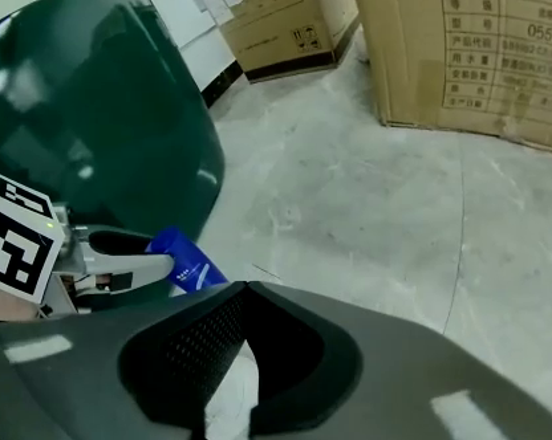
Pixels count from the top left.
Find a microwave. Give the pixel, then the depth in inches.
I don't see the microwave anywhere in the frame.
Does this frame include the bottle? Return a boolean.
True
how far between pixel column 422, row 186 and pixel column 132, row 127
About 19.9 in.
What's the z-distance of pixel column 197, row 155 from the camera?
About 15.8 in.
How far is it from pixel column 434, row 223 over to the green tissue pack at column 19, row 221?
I don't see any green tissue pack in this image.
